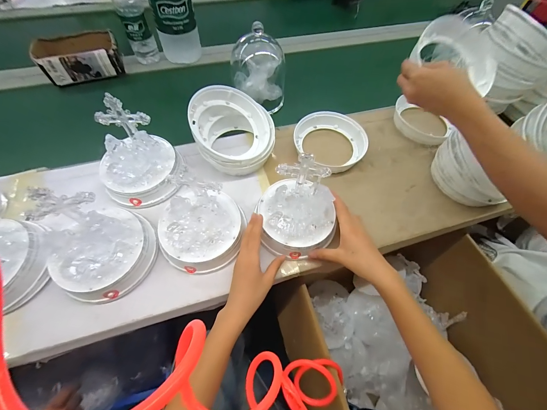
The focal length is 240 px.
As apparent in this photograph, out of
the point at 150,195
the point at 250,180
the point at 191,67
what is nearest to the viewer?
the point at 150,195

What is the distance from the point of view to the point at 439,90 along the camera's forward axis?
0.367m

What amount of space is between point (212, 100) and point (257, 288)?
36.1 cm

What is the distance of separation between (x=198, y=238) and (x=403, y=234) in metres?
0.367

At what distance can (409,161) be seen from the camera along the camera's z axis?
1.745 feet

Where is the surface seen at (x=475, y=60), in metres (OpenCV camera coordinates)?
(0.371, -0.265, 0.451)

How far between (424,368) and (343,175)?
337 mm

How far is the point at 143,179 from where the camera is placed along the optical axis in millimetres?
446

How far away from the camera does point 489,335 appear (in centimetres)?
54.3

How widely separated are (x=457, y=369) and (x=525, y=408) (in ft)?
1.284

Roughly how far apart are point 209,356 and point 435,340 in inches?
11.40

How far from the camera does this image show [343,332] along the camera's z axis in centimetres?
58.7

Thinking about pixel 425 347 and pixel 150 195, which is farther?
pixel 150 195

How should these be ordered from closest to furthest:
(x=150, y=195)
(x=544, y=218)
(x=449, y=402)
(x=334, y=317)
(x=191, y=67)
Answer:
1. (x=449, y=402)
2. (x=544, y=218)
3. (x=150, y=195)
4. (x=334, y=317)
5. (x=191, y=67)

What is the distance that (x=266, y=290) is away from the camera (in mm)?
369

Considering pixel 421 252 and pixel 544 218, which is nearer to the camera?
pixel 544 218

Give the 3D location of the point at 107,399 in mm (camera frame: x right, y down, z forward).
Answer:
(-406, 477, 596)

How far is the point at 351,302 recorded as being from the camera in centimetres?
64.7

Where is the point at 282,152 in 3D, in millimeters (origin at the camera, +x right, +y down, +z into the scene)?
(21, -119, 558)

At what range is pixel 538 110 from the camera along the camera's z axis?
462mm

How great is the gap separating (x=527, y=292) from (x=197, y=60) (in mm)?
1019

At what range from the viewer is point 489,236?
27.39 inches

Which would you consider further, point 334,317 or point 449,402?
point 334,317
